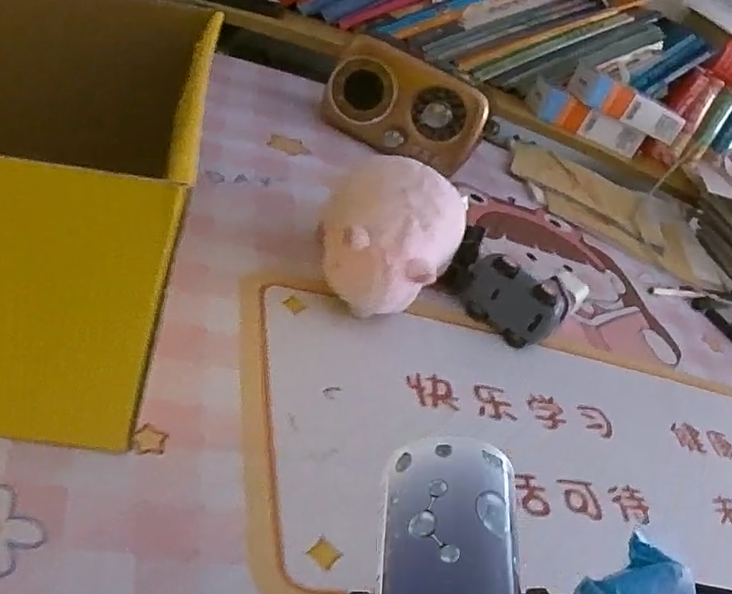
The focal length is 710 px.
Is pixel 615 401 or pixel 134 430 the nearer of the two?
pixel 134 430

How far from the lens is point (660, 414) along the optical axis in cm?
44.1

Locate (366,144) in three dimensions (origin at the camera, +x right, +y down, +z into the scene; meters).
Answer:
(-0.002, -0.132, 0.601)

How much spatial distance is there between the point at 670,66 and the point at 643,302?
1.333ft

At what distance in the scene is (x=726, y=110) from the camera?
89.5 centimetres

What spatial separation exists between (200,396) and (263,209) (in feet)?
0.586

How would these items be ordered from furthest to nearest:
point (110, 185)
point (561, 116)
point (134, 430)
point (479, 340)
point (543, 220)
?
point (561, 116) → point (543, 220) → point (479, 340) → point (134, 430) → point (110, 185)

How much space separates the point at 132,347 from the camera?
22.9 cm

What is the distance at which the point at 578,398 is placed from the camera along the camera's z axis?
41.4 cm

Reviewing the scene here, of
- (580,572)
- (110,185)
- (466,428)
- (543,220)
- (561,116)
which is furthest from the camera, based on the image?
(561,116)

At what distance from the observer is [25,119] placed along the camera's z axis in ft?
1.223

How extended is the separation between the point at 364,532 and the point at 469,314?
0.645 feet

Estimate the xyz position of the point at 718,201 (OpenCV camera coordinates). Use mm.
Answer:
(413, -129, 769)

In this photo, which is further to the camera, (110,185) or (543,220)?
(543,220)

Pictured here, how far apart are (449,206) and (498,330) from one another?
0.295 feet

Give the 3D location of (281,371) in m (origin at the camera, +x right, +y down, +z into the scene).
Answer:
(-0.040, 0.035, 0.333)

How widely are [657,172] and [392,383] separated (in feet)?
2.009

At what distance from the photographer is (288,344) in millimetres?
351

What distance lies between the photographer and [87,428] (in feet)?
0.811

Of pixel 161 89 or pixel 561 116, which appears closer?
pixel 161 89

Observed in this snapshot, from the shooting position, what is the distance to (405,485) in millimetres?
147

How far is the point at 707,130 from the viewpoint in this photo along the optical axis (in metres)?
0.921

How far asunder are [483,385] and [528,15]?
55.0 centimetres
